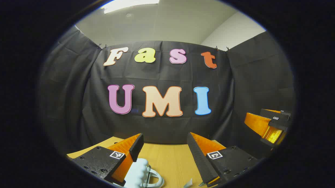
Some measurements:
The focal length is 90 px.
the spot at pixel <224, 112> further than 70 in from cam no
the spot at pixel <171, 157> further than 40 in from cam no
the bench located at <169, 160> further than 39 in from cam no
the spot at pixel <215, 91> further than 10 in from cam yes
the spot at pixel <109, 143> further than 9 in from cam yes
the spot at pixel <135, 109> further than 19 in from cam yes
